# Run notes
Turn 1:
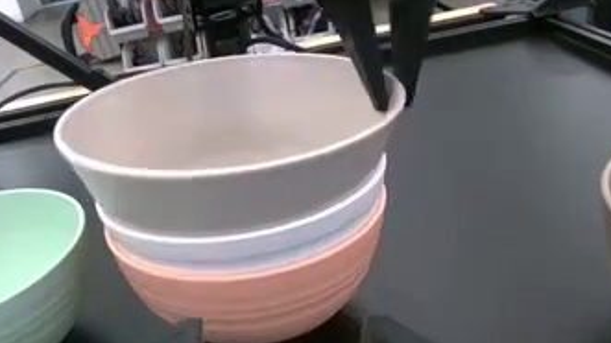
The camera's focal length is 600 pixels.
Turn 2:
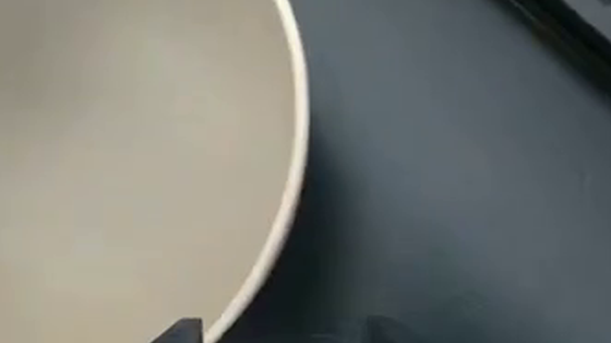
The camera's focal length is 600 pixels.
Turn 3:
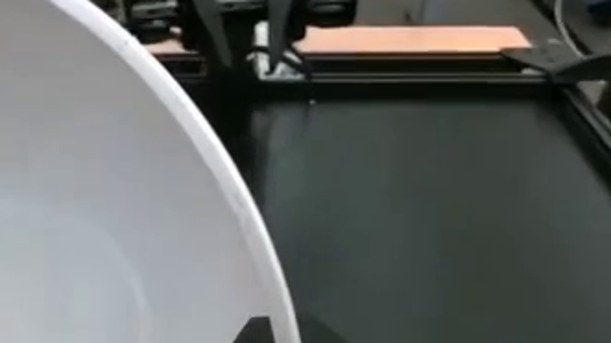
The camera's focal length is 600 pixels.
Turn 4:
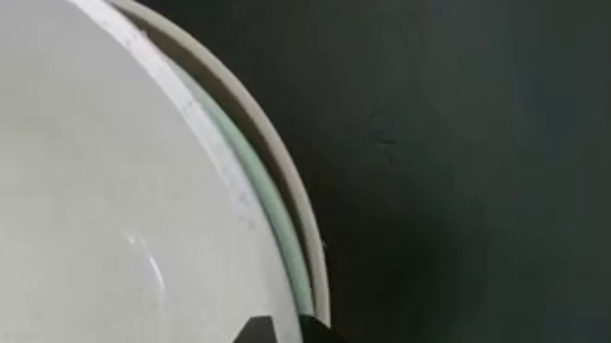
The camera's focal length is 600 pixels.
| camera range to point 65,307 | 13.7 cm |
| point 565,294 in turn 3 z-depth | 46.8 cm |
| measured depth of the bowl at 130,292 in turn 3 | 12.9 cm |
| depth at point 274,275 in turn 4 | 8.6 cm |
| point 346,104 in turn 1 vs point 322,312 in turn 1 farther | point 346,104 in turn 1 |
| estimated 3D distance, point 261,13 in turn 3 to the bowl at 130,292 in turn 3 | 37.3 cm |
